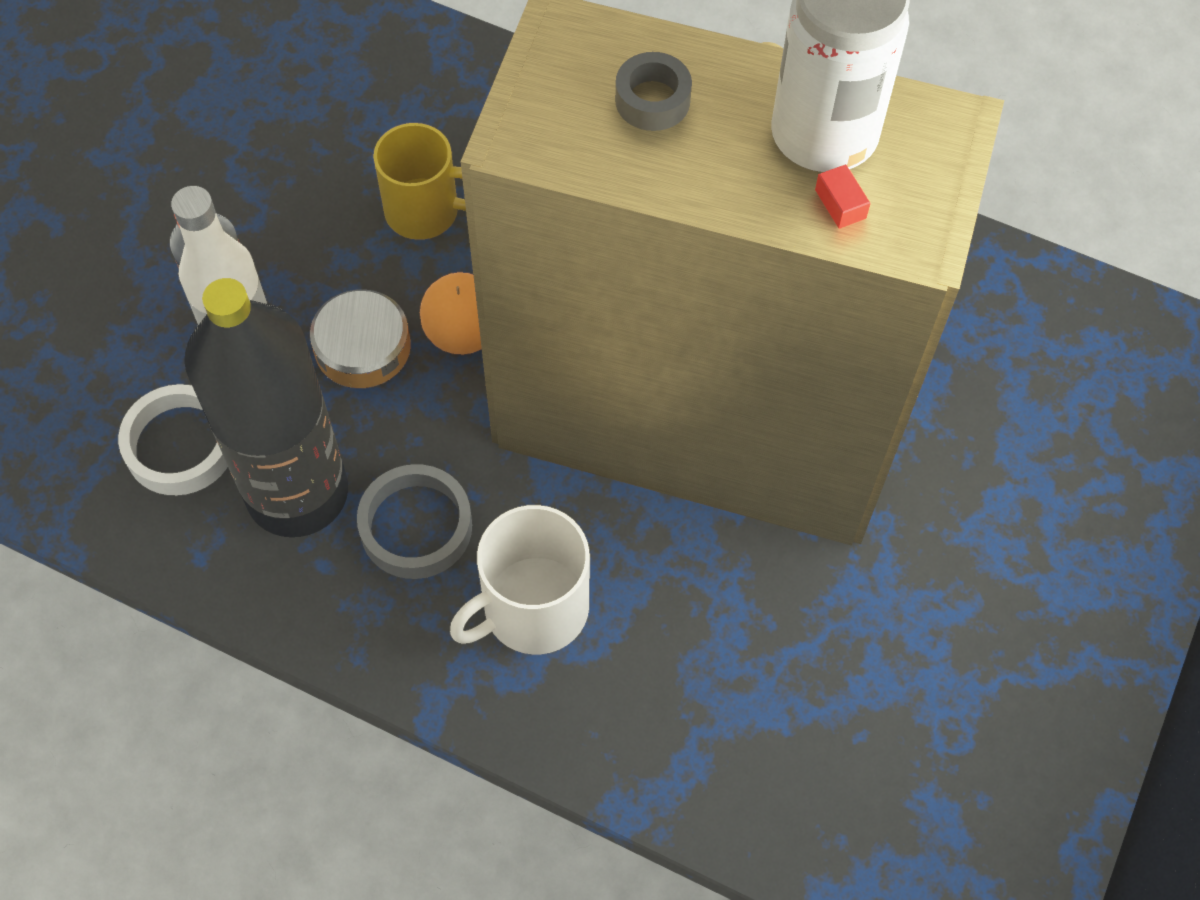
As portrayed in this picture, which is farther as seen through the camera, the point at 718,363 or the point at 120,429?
the point at 120,429

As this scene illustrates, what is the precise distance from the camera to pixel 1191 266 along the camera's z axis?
8.032 feet

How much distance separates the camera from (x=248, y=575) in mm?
1355

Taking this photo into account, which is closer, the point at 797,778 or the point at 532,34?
the point at 532,34

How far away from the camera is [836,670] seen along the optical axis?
132.3cm

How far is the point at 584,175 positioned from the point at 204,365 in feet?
1.02

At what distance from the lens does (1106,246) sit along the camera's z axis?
246.3cm

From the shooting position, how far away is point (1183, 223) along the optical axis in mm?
2482

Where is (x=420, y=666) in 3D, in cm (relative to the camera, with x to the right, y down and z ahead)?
(-14.5, 17.5, 132.1)

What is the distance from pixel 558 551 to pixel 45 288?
0.54m

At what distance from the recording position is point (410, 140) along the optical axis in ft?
4.84

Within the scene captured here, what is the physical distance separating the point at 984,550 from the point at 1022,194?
4.170ft

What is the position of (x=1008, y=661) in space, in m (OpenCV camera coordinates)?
(0.332, 0.172, 1.327)

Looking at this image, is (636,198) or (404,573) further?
(404,573)

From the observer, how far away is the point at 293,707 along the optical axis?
6.996 feet

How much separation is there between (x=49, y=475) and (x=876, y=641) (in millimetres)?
711

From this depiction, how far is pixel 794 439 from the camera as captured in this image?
4.063 feet

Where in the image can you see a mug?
(530, 574)
